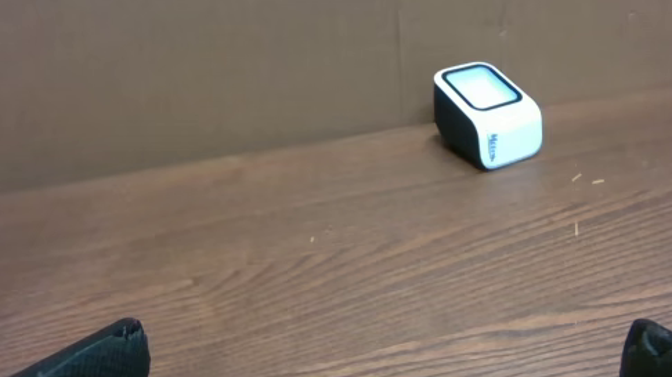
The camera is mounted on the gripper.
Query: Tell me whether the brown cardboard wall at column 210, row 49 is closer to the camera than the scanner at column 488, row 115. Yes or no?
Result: No.
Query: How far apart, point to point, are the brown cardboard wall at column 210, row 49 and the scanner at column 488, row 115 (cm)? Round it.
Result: Around 35 centimetres.
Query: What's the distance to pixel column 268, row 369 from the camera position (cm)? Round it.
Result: Around 31 centimetres.
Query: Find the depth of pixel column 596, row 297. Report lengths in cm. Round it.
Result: Around 31 centimetres.
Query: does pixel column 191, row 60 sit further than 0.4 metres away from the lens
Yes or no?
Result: Yes.
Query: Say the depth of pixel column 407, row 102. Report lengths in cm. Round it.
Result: Around 63 centimetres.
